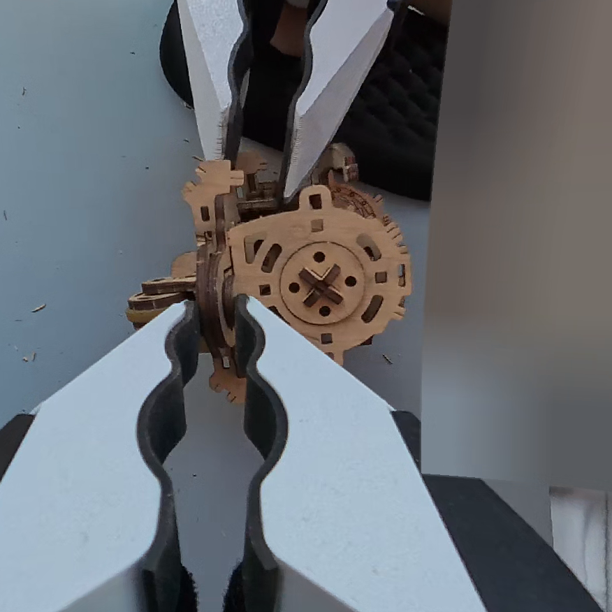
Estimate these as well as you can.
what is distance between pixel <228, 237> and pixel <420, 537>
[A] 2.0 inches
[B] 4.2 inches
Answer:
B
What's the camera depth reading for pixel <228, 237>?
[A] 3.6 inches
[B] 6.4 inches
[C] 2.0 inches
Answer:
B
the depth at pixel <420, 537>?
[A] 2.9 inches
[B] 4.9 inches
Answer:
A
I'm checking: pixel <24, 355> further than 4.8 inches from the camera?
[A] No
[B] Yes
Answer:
B
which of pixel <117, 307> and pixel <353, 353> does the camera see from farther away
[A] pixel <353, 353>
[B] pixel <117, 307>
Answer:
A
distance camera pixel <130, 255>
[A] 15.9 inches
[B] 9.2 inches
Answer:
B
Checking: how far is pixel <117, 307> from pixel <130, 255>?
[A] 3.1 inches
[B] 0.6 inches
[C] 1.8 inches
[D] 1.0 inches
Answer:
D
